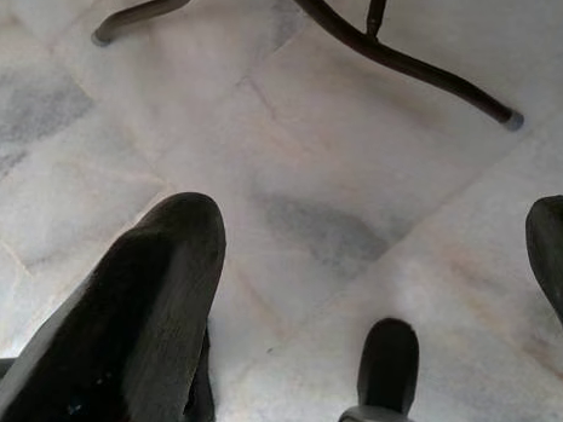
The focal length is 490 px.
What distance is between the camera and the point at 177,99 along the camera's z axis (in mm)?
739

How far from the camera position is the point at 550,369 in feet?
2.000

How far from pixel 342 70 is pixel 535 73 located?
10.48 inches

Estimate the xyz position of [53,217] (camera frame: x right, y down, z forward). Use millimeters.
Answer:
(-348, 8, 762)

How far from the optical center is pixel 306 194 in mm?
685

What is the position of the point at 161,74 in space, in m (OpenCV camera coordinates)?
(-0.185, -0.212, 0.749)

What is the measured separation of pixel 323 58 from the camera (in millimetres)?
697

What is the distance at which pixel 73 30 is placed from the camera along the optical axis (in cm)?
79.8

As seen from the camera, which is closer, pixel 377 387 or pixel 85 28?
pixel 377 387

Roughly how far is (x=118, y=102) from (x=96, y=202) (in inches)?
6.26

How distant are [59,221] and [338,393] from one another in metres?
0.481

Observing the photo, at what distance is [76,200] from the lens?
0.757 m

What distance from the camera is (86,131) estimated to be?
0.766 metres

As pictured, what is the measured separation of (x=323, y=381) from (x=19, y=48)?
2.363 feet

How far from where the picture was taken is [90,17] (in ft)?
2.608

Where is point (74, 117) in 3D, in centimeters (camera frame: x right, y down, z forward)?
(-32.7, -14.8, 77.4)

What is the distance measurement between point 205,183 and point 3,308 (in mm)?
367

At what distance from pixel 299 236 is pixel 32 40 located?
0.564 m

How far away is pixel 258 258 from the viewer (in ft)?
2.266

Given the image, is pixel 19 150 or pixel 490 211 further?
pixel 19 150
